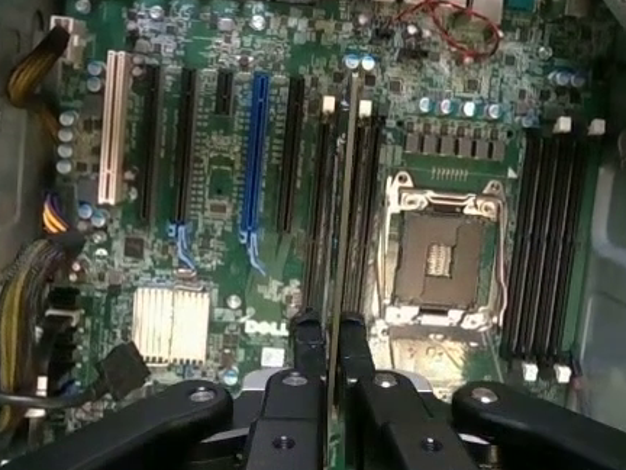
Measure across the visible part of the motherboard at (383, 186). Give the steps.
Actual span ≈ 32.1 cm
Edge pixels: (56, 177), (593, 192)
Span in the image = √((593 - 56)² + (192 - 177)²) = 537 px
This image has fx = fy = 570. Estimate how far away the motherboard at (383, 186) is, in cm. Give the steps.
Depth = focal length · actual span / span in the image = 570 · 32.1 / 537 = 34.1 cm
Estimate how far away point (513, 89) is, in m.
0.337
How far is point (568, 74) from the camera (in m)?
0.334
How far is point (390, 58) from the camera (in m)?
0.333
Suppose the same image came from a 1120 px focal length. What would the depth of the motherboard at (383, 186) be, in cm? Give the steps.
Depth = focal length · actual span / span in the image = 1120 · 32.1 / 537 = 66.9 cm
